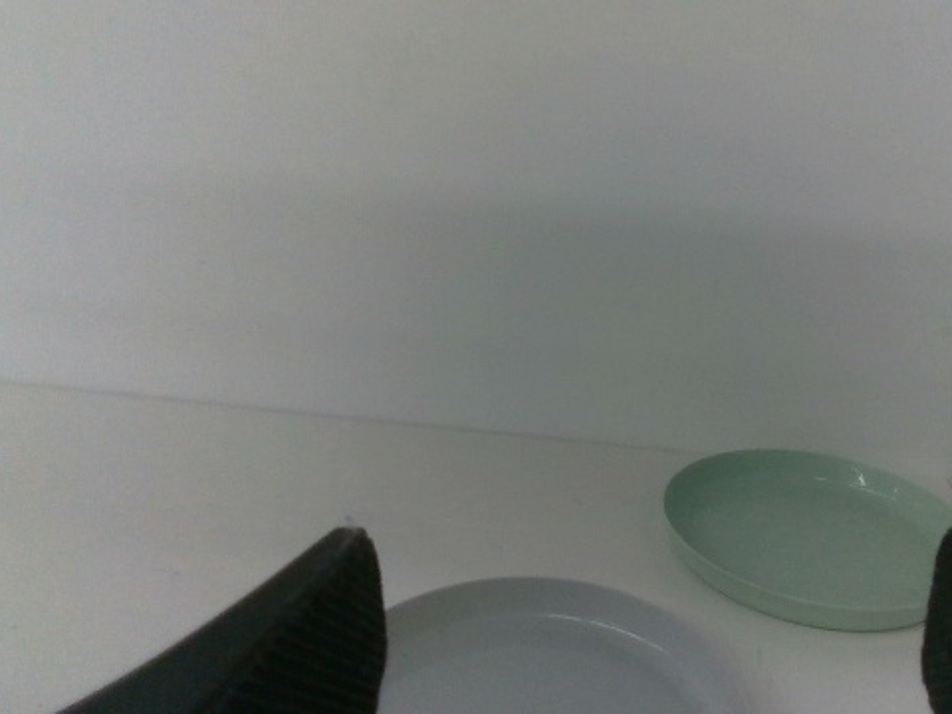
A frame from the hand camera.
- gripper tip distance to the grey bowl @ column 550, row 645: 33.4cm.
